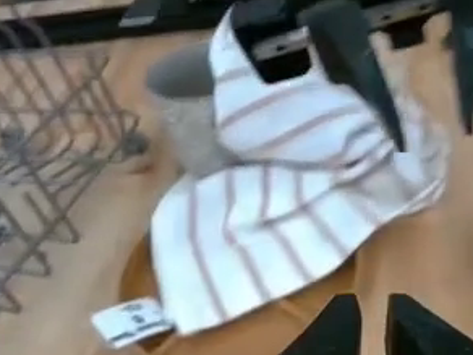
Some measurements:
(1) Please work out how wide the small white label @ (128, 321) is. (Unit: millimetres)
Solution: Approximately 44 mm.
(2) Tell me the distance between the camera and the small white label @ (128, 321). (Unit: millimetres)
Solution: Approximately 367 mm.
